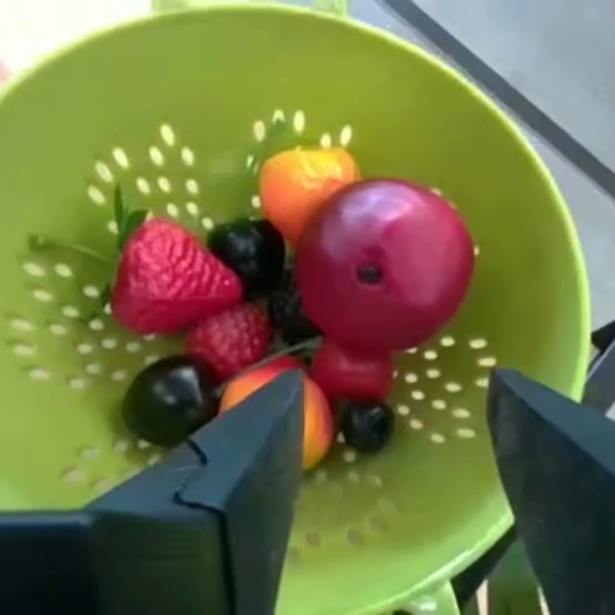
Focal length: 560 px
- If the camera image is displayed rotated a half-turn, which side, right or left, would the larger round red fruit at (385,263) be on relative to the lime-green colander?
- Left
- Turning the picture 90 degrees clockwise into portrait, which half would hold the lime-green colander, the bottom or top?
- Top
